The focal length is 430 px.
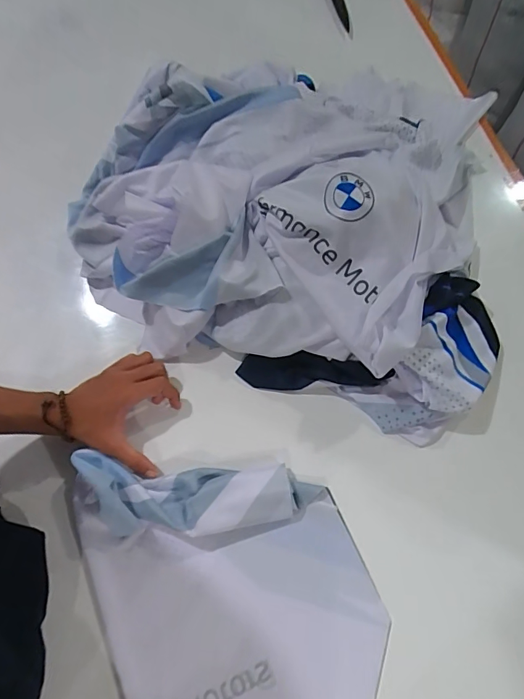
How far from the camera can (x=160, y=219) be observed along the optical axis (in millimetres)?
567

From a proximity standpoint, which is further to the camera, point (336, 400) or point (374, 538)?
point (336, 400)

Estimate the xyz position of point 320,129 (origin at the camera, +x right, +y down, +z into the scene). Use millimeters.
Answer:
(77, -289, 577)

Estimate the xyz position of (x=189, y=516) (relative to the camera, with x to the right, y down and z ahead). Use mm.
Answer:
(-78, 183, 467)

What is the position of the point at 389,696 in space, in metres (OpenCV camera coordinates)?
(0.126, 0.345, 0.413)

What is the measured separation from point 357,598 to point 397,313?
12.18 inches

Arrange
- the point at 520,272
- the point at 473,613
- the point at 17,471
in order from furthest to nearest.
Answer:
the point at 520,272 → the point at 17,471 → the point at 473,613

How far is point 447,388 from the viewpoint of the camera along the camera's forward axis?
475 millimetres

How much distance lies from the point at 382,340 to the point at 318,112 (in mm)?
342

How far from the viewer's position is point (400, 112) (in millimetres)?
624

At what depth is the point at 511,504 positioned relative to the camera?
19.06 inches

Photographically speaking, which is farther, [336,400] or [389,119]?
[389,119]

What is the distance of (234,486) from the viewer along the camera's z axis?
1.562 ft

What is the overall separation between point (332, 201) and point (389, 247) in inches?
3.16

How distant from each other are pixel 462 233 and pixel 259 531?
46.5 centimetres

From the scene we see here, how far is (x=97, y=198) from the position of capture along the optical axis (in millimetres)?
610

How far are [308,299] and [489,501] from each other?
0.313m

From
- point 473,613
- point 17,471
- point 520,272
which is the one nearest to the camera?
point 473,613

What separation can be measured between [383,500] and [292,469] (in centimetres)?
11.0

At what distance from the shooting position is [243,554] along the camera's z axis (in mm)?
471

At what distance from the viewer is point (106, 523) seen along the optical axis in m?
0.484

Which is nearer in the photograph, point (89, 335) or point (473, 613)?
point (473, 613)

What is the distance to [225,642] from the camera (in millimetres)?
444
